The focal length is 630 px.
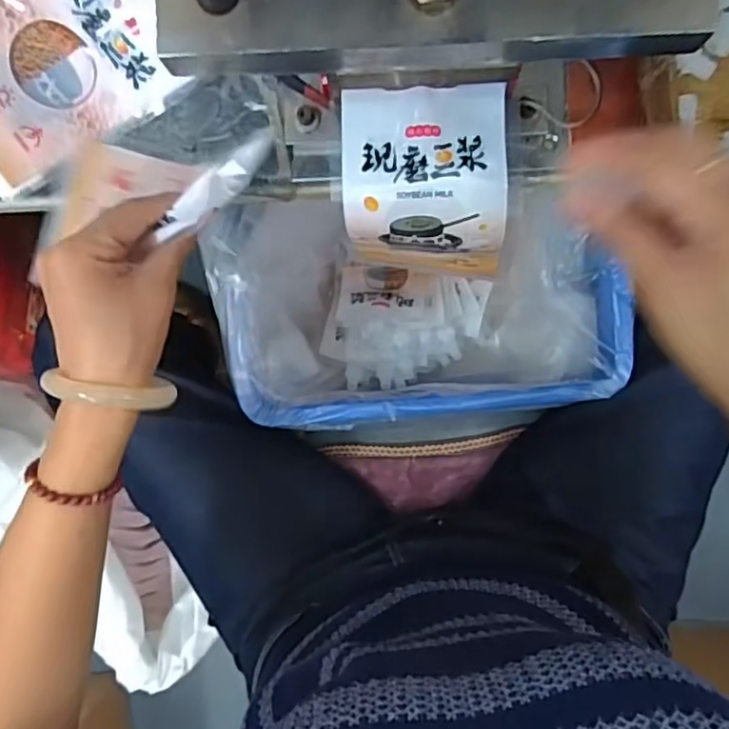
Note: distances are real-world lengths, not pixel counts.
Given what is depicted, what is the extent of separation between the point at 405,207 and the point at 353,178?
0.035 meters

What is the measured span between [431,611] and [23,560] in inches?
9.33

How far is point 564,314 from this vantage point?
0.589 meters

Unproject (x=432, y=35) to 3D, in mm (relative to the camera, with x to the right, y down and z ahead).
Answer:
(29, -141, 268)

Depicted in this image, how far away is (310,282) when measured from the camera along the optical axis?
2.080ft

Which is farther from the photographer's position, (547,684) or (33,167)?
(33,167)

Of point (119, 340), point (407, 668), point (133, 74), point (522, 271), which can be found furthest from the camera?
point (522, 271)

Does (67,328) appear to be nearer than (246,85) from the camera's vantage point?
Yes

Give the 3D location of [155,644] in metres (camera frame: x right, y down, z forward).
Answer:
(-0.300, 0.402, 0.897)

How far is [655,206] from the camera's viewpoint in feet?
0.861

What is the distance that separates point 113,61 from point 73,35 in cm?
2.7

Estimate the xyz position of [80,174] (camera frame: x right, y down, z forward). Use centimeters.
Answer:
(-18.4, -12.3, 40.5)

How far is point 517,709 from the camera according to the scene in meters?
0.238

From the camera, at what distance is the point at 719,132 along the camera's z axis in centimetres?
39.3

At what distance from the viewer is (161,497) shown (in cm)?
59.7

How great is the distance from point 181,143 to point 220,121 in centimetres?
3.0

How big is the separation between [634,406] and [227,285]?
1.216 feet

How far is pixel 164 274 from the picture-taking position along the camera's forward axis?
35.1 centimetres

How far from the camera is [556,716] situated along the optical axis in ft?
0.756

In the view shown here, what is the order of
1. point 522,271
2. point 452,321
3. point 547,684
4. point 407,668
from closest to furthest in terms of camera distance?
point 547,684, point 407,668, point 522,271, point 452,321

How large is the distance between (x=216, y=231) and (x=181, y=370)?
0.241m

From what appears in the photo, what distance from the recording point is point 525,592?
1.320 feet

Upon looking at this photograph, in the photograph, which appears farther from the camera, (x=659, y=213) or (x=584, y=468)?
(x=584, y=468)
